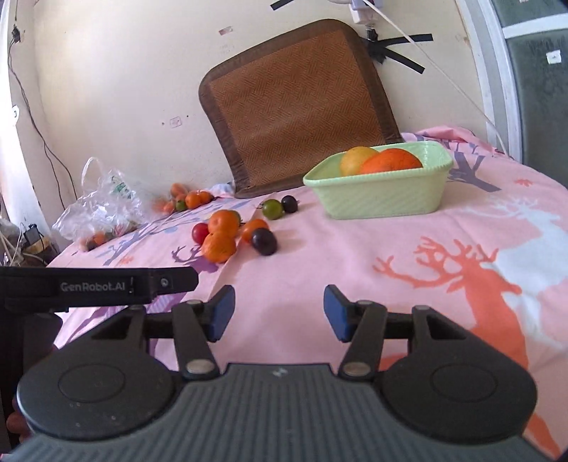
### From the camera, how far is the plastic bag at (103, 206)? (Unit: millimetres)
It's 582mm away.

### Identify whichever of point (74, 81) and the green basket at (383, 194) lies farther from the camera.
The farther one is point (74, 81).

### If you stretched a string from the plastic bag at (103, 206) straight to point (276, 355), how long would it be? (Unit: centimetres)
I get 63.5cm.

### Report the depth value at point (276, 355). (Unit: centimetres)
Maybe 15.8cm.

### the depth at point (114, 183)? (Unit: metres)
0.600m or so.

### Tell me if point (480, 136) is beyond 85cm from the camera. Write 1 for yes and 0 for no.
0

